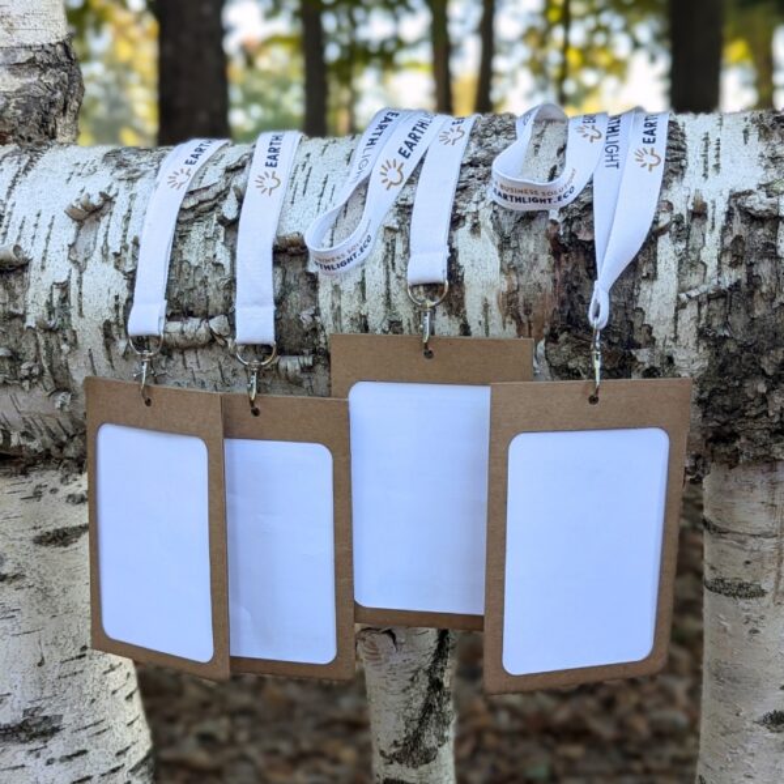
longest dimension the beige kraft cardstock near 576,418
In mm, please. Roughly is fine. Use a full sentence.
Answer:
The estimate for the length of the beige kraft cardstock near 576,418 is 169 mm.
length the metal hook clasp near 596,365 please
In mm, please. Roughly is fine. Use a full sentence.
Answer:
The physical length of the metal hook clasp near 596,365 comes to roughly 41 mm.
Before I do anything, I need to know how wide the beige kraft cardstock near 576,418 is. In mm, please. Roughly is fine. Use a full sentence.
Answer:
Measured across, the beige kraft cardstock near 576,418 comes to 104 mm.
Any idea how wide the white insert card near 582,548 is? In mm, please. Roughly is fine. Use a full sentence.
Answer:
In reality, the white insert card near 582,548 is 85 mm wide.
